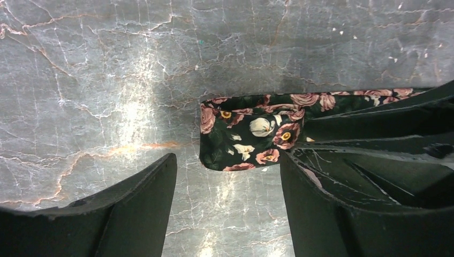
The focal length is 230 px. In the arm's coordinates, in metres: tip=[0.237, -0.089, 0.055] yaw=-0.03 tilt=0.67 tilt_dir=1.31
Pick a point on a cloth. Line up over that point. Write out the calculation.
Cloth: at (251, 124)
Spot straight below the gripper: (225, 153)
Error right in the image ≈ 0.016 m
Error up in the image ≈ 0.021 m
Image right, in the arm's axes = (cos(yaw), sin(yaw)) = (cos(-0.03), sin(-0.03)) = (1.000, -0.030)
Image up, in the arm's axes = (-sin(yaw), cos(yaw)) = (0.030, 1.000)
Move = error right · image right + error up · image up = 0.016 · (1.000, -0.030) + 0.021 · (0.030, 1.000) = (0.017, 0.021) m
New position = tip + move = (0.237, -0.089) + (0.017, 0.021) = (0.254, -0.068) m
Distance to move = √(0.017² + 0.021²) = 0.027 m
Lined up already (within 0.02 m)? 0.027 ≥ 0.02, so no
